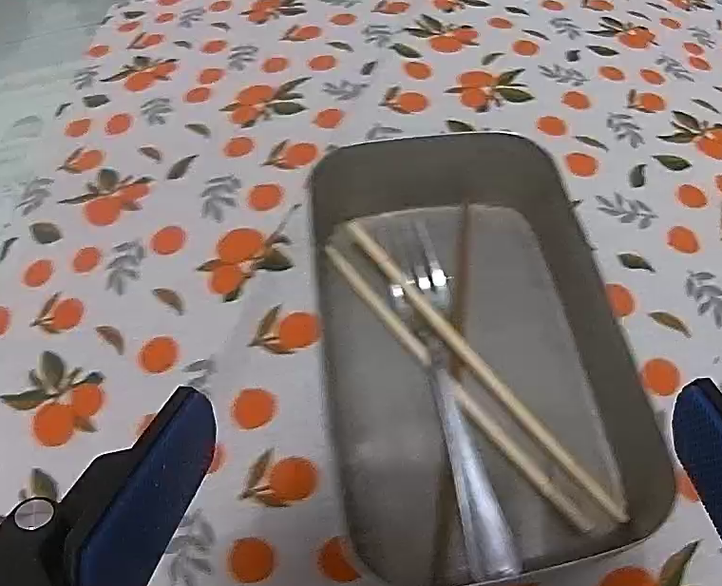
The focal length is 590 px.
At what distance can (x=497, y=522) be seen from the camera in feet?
0.759

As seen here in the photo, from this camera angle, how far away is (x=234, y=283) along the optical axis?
12.23 inches

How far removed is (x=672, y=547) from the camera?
215 millimetres

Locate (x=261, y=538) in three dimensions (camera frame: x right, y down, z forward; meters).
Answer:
(-0.045, 0.106, 0.235)

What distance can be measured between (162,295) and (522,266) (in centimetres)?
19.6

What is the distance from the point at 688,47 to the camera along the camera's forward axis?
423 millimetres

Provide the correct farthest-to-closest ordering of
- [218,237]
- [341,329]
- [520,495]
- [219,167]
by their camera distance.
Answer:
[219,167] > [218,237] > [341,329] > [520,495]

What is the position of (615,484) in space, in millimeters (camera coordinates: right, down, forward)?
(111, 89, 235)

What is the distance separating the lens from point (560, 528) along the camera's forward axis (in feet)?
0.747

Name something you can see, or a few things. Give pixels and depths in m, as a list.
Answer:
- silver metal fork [447,388]: 0.266 m

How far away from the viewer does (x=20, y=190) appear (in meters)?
0.367

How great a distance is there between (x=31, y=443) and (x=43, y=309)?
8.2cm

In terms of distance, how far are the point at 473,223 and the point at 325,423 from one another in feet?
0.453

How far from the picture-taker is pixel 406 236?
12.50 inches

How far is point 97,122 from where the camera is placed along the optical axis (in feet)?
1.302

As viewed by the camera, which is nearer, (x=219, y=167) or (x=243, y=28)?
(x=219, y=167)

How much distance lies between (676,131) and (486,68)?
150 mm

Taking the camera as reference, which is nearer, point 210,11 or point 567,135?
point 567,135
